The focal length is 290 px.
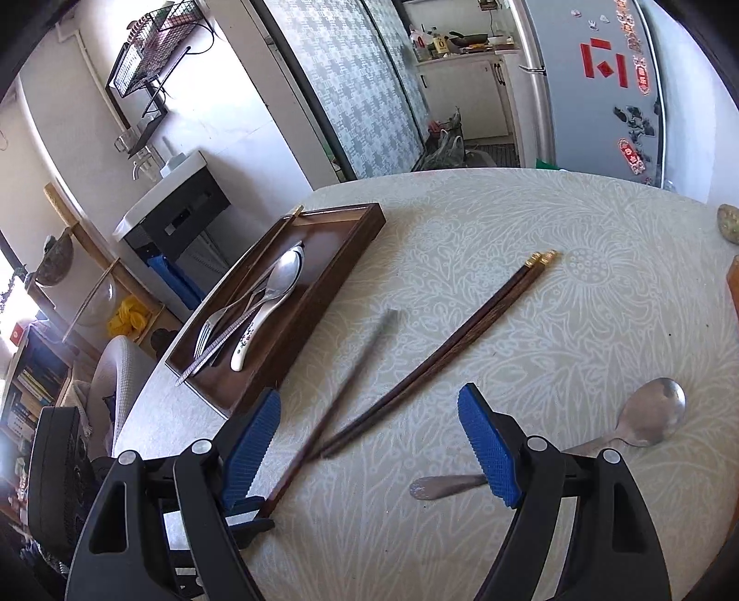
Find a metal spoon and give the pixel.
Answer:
[647,416]

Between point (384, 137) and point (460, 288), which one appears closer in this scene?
point (460, 288)

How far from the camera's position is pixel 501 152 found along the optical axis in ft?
5.213

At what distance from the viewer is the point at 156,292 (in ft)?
3.399

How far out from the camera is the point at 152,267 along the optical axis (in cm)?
100.3

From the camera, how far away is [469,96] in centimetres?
147.1

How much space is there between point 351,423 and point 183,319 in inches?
52.45

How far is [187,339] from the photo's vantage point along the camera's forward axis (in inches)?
12.08

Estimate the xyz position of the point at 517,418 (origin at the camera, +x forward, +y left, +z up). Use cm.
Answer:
(14.7, -9.0, -6.4)

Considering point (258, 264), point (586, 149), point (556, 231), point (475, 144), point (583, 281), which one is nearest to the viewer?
point (583, 281)

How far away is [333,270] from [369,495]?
20.3cm

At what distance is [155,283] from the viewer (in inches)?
40.41

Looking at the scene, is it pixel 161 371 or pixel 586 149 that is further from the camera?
pixel 586 149

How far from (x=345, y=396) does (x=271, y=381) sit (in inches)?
2.67

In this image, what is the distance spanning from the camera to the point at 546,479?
5.5 centimetres

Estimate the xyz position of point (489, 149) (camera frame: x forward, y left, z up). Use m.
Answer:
(1.677, -0.879, 1.180)

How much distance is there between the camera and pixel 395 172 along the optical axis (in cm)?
130.5

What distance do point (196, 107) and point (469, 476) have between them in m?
1.067
